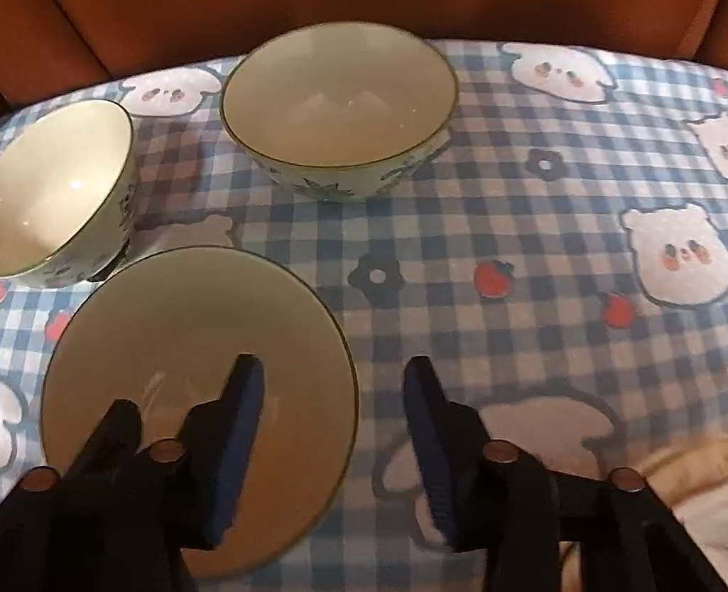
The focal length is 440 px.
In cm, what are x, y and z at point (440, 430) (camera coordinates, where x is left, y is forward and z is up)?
(-1.6, 8.9, -2.9)

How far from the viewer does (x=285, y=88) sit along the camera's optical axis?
23.9cm

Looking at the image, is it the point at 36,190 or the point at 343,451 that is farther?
the point at 36,190

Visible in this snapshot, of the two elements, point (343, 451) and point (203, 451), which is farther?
point (343, 451)

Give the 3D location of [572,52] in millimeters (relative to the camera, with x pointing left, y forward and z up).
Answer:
(-191, 313, 209)

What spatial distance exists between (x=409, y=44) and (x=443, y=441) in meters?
0.224

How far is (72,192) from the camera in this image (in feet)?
0.767

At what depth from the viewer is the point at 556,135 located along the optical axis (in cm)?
28.1

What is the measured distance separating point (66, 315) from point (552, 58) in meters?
0.424

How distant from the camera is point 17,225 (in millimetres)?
213

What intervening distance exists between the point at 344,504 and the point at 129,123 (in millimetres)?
223

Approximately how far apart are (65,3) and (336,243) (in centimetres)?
31.6

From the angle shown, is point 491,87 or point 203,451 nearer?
point 203,451

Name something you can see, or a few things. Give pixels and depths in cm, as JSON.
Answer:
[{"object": "blue checked tablecloth", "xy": [583, 268], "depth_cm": 23.6}]

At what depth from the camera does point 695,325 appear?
21.7cm

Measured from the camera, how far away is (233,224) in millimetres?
255

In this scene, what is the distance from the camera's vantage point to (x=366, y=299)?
0.232 metres

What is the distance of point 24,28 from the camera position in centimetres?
23.8
